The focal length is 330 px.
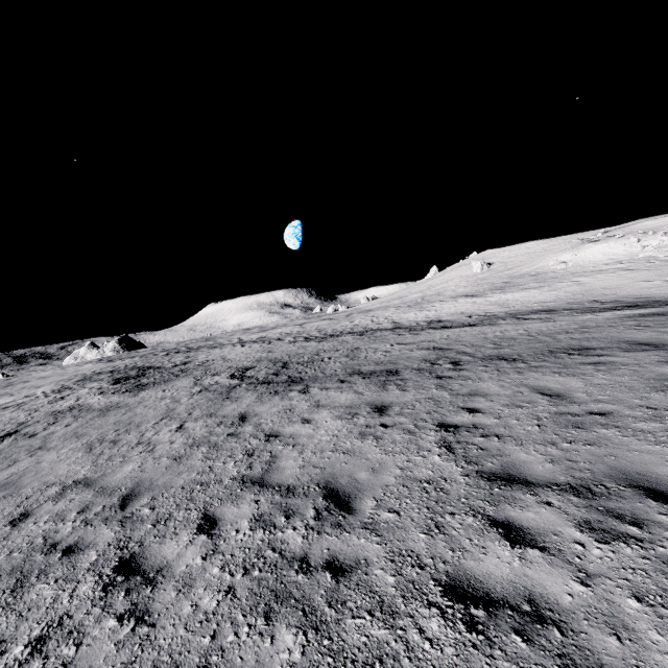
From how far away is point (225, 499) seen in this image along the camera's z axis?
18.3 feet

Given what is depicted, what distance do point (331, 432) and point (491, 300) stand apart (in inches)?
1325

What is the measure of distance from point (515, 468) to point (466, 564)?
214 cm

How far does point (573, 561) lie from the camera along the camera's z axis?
3277 millimetres

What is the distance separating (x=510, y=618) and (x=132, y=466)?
798cm

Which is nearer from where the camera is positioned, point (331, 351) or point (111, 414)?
point (111, 414)

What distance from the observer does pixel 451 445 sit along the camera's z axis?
20.2 feet

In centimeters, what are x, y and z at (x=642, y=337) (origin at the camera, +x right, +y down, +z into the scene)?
(1079, 13, 1169)

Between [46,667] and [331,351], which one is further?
[331,351]

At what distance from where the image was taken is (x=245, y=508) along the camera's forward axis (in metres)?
5.19

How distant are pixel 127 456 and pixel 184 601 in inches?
240

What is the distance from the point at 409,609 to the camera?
3064mm

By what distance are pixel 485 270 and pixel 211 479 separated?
66597 mm

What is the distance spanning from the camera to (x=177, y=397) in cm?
1525

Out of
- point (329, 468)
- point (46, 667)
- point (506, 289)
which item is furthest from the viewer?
point (506, 289)

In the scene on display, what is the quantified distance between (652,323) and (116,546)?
747 inches

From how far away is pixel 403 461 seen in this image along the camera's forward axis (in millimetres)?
5820

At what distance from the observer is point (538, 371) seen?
984 cm

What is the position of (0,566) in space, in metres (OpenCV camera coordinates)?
(-4.79, 3.33, 4.79)

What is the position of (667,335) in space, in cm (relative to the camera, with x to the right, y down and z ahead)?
(1137, 5, 1139)

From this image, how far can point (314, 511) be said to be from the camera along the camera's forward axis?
4.80 m

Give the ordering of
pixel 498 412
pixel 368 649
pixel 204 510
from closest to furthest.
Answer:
pixel 368 649
pixel 204 510
pixel 498 412
